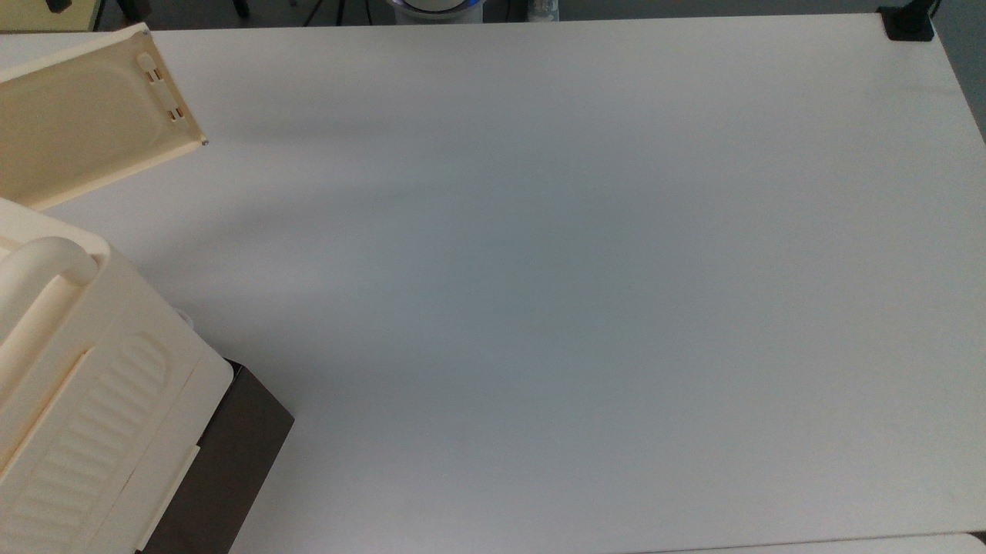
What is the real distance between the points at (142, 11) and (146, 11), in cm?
0.6
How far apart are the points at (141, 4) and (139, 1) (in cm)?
0.3
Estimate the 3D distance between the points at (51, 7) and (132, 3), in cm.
7.9
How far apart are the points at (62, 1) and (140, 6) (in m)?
0.084
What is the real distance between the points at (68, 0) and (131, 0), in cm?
7.9
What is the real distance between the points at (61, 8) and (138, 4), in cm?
8.3
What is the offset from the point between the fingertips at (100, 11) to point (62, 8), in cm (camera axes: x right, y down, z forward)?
-3.5, -0.3, 0.2
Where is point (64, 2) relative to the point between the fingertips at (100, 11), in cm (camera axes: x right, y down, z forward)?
-3.4, -0.9, 0.4
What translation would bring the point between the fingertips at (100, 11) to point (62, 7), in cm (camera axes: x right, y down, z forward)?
-3.5, -0.5, 0.3
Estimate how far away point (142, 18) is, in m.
0.594
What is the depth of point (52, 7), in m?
0.596
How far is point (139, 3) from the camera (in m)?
0.580
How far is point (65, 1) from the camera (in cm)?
60.7
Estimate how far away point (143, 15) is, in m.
0.597
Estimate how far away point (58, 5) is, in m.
0.601
